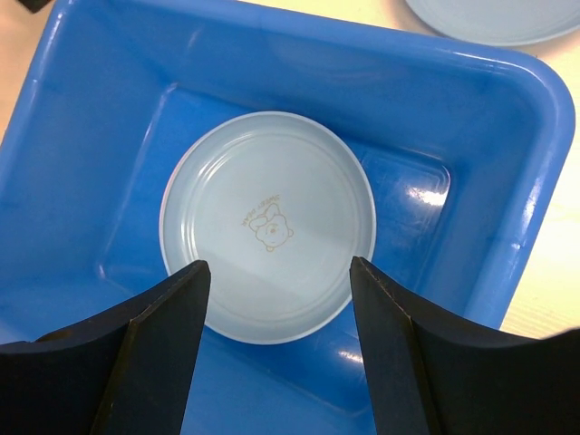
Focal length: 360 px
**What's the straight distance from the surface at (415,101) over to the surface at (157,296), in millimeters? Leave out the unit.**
218

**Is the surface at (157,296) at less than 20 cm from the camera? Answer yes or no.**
yes

